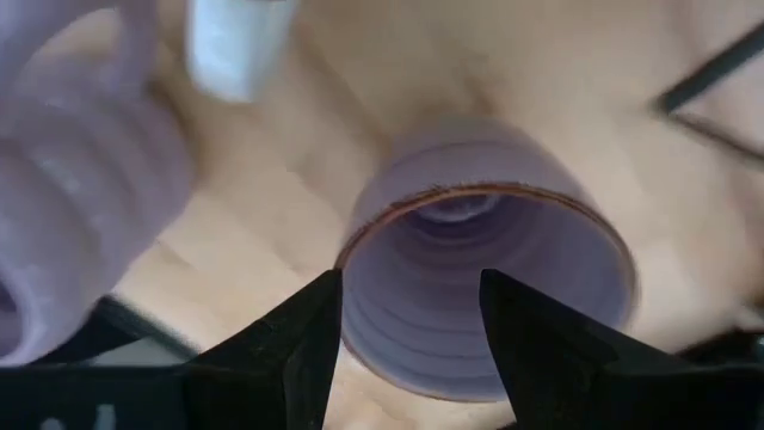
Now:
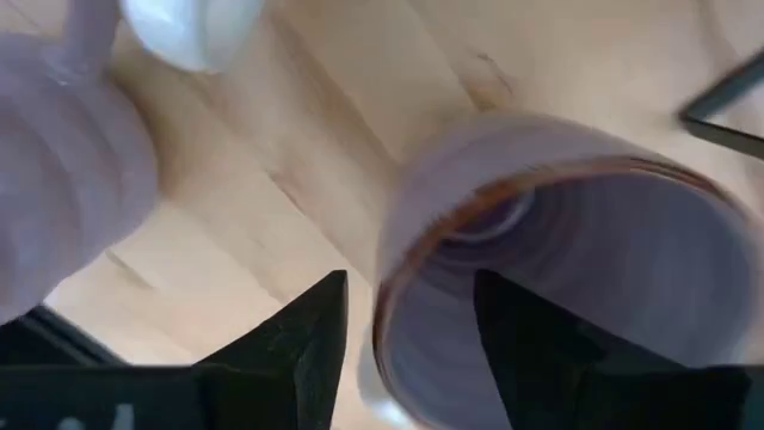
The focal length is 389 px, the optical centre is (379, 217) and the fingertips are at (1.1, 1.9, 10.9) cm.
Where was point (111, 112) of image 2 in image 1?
[153, 119]
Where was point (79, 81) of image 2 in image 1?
[127, 96]
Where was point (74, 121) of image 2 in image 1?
[128, 132]
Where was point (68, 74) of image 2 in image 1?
[119, 91]
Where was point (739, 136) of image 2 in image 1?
[710, 126]
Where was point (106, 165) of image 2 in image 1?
[152, 166]
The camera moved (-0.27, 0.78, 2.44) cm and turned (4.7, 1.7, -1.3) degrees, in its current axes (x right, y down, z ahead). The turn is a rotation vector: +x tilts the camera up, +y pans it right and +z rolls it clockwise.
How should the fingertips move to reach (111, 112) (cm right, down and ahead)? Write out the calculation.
In image 1: (153, 119)
Lens distortion: small
With the camera's turn undone = (153, 119) rotated by (-4.7, -1.7, 1.3) degrees = (143, 146)
Shift in y = 146 - 112 = 34 px
Pixels from centre = 146 - 217 = -71 px
Depth = (focal length * move down - pixels from centre * move ahead) / shift = (389 * 0.78 - (-71) * 2.44) / 34 = (303.42 - (-173.24)) / 34 = 476.66 / 34 = 14.0 cm
Right of the camera: about -9.8 cm
Down from the camera: about -3.8 cm
From the fingertips = (right, down, depth) - fingertips = (-9.8, -3.8, 14.0) - (1.1, 1.9, 10.9) = (-10.9, -5.7, 3.1) cm
Between the fingers? no
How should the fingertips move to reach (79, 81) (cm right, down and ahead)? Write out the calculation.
In image 1: (127, 96)
Lens distortion: small
With the camera's turn undone = (127, 96) rotated by (-4.7, -1.7, 1.3) degrees = (119, 122)
Shift in y = 122 - 81 = 41 px
Pixels from centre = 122 - 217 = -95 px
Depth = (focal length * move down - pixels from centre * move ahead) / shift = (389 * 0.78 - (-95) * 2.44) / 41 = (303.42 - (-231.8)) / 41 = 535.22 / 41 = 13.1 cm
Right of the camera: about -10.3 cm
Down from the camera: about -4.6 cm
From the fingertips = (right, down, depth) - fingertips = (-10.3, -4.6, 13.1) - (1.1, 1.9, 10.9) = (-11.4, -6.5, 2.2) cm
Between the fingers? no
